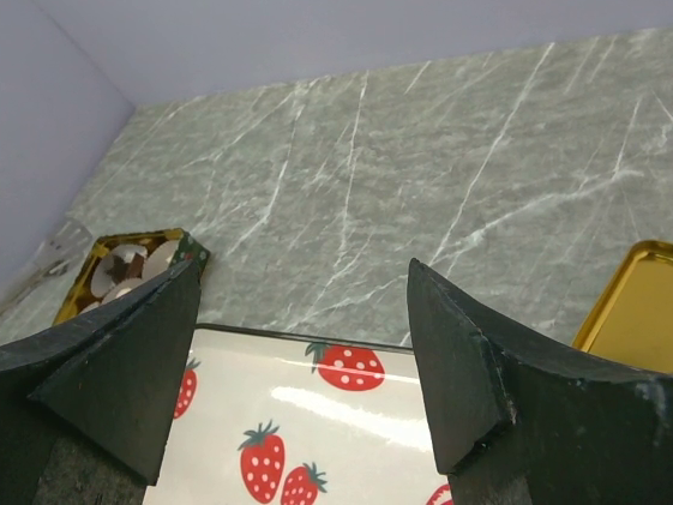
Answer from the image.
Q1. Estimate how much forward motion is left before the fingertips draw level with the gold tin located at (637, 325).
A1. 7.7 centimetres

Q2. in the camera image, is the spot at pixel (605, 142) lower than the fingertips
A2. no

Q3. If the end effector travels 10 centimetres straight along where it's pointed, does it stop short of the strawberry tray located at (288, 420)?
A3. no

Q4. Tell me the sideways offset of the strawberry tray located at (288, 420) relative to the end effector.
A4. 2.1 centimetres to the left

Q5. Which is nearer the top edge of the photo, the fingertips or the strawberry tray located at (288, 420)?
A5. the fingertips

